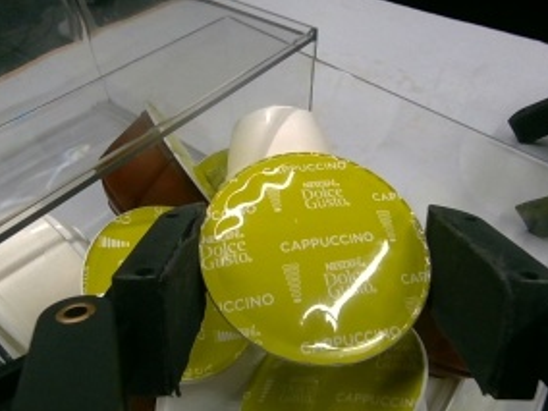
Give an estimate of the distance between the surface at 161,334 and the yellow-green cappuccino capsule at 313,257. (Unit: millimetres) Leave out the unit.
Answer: 36
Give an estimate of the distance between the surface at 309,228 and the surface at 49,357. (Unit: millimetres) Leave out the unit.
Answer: 56
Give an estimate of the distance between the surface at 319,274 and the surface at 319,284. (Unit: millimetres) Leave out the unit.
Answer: 2
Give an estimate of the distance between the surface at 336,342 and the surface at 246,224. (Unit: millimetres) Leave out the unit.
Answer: 32
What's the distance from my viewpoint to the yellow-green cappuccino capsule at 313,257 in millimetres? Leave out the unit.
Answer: 92
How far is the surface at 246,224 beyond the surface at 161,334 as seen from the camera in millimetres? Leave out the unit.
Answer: 22
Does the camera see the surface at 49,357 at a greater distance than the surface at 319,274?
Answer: No
